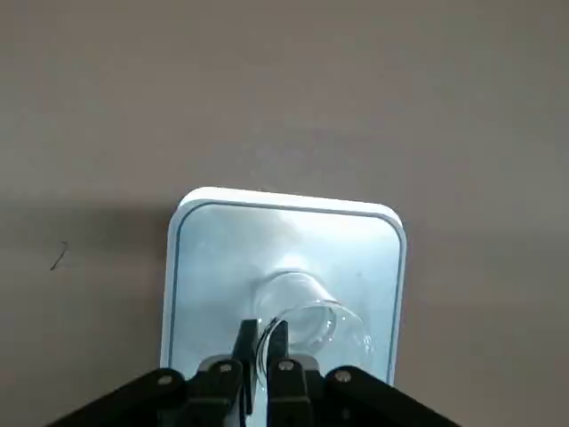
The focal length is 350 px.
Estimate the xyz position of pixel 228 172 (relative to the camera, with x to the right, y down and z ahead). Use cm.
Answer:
(-3.8, -2.9, 22.9)

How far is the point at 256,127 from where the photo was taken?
23.0 centimetres

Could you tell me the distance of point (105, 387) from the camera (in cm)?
22.6

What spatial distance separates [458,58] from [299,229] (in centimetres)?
17.2

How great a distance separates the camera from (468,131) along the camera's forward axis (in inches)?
9.73

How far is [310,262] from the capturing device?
0.669ft

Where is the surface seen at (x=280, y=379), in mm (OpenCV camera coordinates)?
(-2, 49, 102)

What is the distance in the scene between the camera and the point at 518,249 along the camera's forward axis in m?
0.256

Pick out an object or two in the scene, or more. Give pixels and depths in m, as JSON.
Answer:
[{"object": "white electronic scale", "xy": [284, 241], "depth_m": 0.203}, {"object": "measuring cup", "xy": [302, 325], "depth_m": 0.205}]

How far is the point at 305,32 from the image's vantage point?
0.231 m

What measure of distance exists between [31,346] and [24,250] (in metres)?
0.062

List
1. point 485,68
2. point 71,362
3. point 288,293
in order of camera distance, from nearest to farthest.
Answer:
point 288,293 → point 71,362 → point 485,68

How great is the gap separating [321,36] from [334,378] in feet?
0.702

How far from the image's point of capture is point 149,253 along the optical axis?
0.226 m

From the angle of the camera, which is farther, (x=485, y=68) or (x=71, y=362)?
(x=485, y=68)

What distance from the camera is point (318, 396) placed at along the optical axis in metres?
0.097

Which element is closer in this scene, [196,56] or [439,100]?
[196,56]

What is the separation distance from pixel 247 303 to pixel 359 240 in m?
0.076
